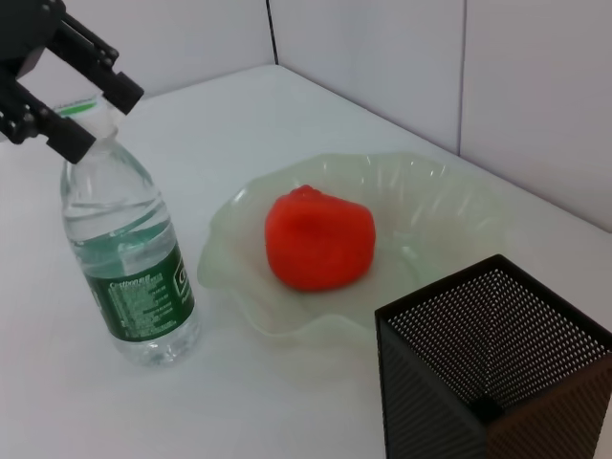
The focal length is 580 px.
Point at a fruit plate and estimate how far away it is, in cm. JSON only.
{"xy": [441, 220], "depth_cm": 46.2}
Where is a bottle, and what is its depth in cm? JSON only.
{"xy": [120, 231], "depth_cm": 33.6}
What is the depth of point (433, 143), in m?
0.620
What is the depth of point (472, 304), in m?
0.285
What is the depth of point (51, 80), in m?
0.748
